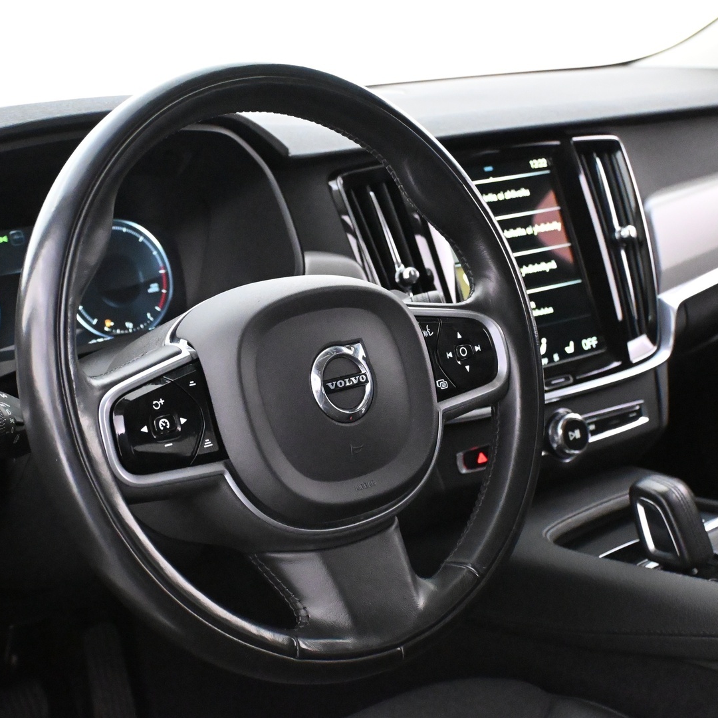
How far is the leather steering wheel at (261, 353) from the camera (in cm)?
74.9
